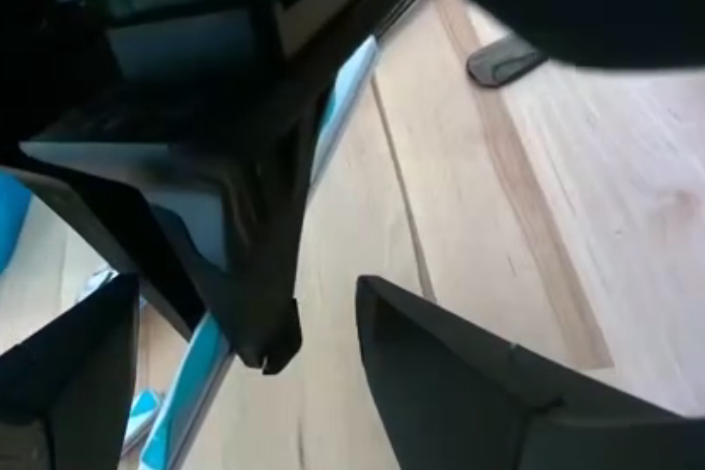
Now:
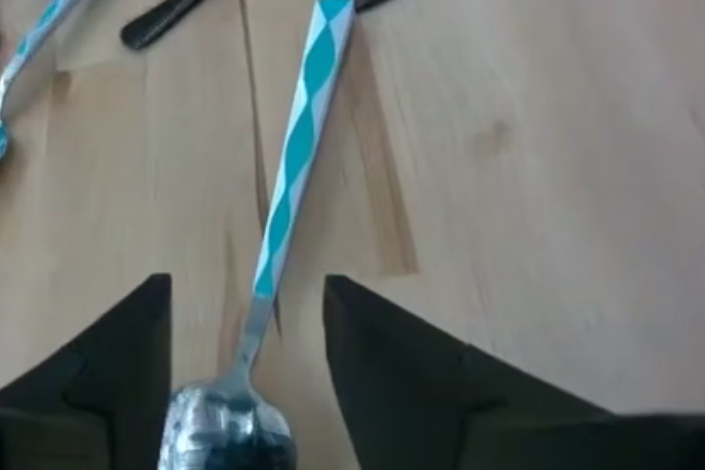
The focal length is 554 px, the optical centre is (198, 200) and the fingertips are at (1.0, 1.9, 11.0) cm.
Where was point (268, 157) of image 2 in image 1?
[428, 252]
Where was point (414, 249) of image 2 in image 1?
[605, 343]
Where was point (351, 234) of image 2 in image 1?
[530, 327]
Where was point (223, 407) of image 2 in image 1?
out of view
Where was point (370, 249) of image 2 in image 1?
[553, 343]
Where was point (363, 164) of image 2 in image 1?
[534, 259]
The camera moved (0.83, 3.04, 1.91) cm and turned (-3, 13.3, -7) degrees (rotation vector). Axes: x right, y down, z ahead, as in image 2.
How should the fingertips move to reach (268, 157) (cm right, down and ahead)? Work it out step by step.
In image 1: (428, 252)
Lens distortion: small
Corrected for the turn = (428, 252) rotated by (3, -13.3, 7) degrees = (282, 239)
Parallax in y = 239 − 157 = 82 px
Pixels from centre = 239 − 200 = 39 px
Depth = (focal length × move down − pixels from centre × move ahead) ÷ parallax = (554 × 3.04 − 39 × 1.91) ÷ 82 = (1684.16 − 74.49) ÷ 82 = 1609.67 ÷ 82 = 19.6 cm
Right of the camera = (x − centre x) × depth ÷ focal length = (268 − 198) × 19.6 ÷ 554 = 2.5 cm
Down from the camera = (y − centre y) × depth ÷ focal length = (157 − 200) × 19.6 ÷ 554 = -1.5 cm
From the fingertips = (right, down, depth) − fingertips = (2.5, -1.5, 19.6) − (1.0, 1.9, 11.0) = (1.5, -3.4, 8.6) cm
Between the fingers? no
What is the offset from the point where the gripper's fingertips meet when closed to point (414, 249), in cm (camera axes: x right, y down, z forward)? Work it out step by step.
In image 1: (605, 343)
Lens distortion: small
Corrected for the turn = (605, 343) rotated by (3, -13.3, 7) degrees = (415, 332)
Parallax in y = 332 − 249 = 83 px
Pixels from centre = 332 − 200 = 132 px
Depth = (focal length × move down − pixels from centre × move ahead) ÷ parallax = (554 × 3.04 − 132 × 1.91) ÷ 83 = (1684.16 − 252.12) ÷ 83 = 1432.04 ÷ 83 = 17.3 cm
Right of the camera = (x − centre x) × depth ÷ focal length = (414 − 198) × 17.3 ÷ 554 = 6.7 cm
Down from the camera = (y − centre y) × depth ÷ focal length = (249 − 200) × 17.3 ÷ 554 = 1.5 cm
From the fingertips = (right, down, depth) − fingertips = (6.7, 1.5, 17.3) − (1.0, 1.9, 11.0) = (5.7, -0.4, 6.3) cm
Between the fingers? no
